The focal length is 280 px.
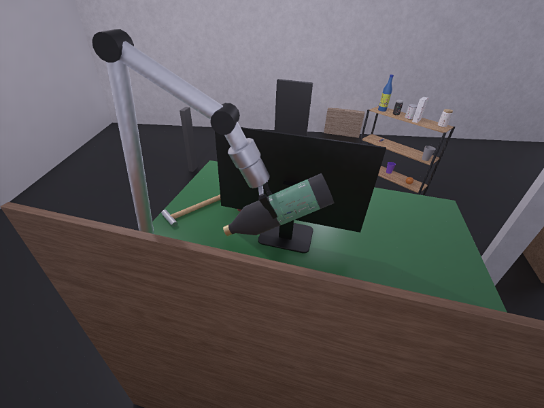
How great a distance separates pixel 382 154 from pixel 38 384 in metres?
1.999

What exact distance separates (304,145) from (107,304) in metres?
0.785

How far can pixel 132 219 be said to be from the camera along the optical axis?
8.312 feet

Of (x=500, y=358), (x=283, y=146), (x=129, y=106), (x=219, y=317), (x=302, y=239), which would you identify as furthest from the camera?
(x=302, y=239)

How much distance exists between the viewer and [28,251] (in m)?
2.178

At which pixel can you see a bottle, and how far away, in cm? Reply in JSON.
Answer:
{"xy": [283, 207], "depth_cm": 73.5}

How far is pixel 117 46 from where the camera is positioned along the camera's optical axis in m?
0.548

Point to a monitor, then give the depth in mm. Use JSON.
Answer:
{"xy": [299, 164], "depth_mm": 1007}

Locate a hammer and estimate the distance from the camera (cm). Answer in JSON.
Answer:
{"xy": [188, 210], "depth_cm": 130.6}

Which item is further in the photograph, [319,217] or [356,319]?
[319,217]

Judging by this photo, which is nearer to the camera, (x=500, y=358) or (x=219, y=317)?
(x=500, y=358)

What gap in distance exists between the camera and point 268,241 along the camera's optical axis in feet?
3.866

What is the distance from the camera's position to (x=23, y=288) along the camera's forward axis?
1916 mm

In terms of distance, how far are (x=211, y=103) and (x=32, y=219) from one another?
0.508 m

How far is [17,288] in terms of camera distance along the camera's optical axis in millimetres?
1914

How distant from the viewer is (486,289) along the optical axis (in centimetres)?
103.9

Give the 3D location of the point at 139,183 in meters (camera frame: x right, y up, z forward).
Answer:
(-0.359, 0.054, 0.758)

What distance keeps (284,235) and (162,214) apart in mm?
566

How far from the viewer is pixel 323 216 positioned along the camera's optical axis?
1113 mm

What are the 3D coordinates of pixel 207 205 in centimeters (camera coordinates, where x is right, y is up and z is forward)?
(-31.3, -0.5, 137.0)
